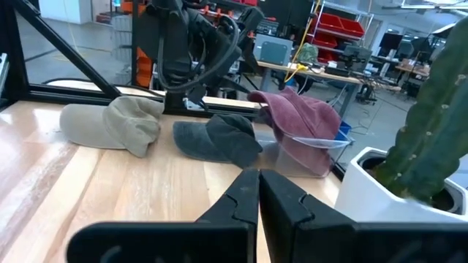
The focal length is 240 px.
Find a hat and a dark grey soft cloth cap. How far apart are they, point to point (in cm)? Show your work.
Hat: pixel (118, 126), depth ≈ 45.3 cm
Dark grey soft cloth cap: pixel (218, 141), depth ≈ 49.4 cm
Offset across the image ≈ 19.1 cm
Depth offset = 49.4 − 45.3 = 4.1 cm
Total distance = √(offset across the image² + depth offset²) = √(19.1² + 4.1²) = 19.5 cm
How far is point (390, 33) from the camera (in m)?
4.259
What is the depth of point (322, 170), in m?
0.493
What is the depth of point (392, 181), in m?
0.286
